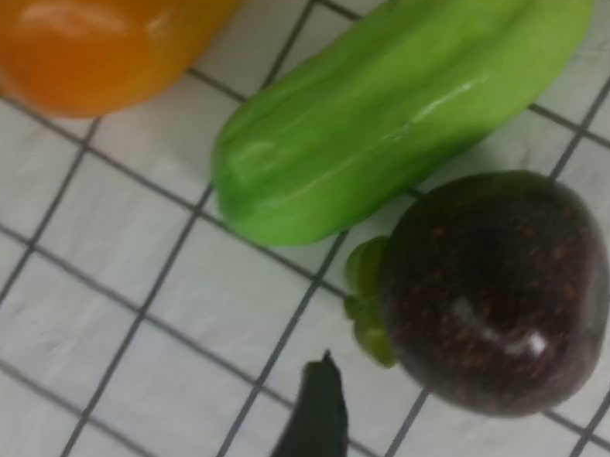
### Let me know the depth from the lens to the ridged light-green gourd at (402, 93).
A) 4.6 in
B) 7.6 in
B) 7.6 in

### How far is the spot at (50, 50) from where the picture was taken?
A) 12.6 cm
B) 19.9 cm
B) 19.9 cm

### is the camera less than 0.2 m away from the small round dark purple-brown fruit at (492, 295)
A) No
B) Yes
B) Yes

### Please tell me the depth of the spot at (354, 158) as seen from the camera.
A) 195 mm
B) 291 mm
A) 195 mm

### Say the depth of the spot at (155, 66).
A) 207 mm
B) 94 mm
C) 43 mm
A) 207 mm

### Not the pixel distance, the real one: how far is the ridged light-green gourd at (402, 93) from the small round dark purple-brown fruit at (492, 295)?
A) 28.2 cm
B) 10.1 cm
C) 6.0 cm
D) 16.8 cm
C) 6.0 cm

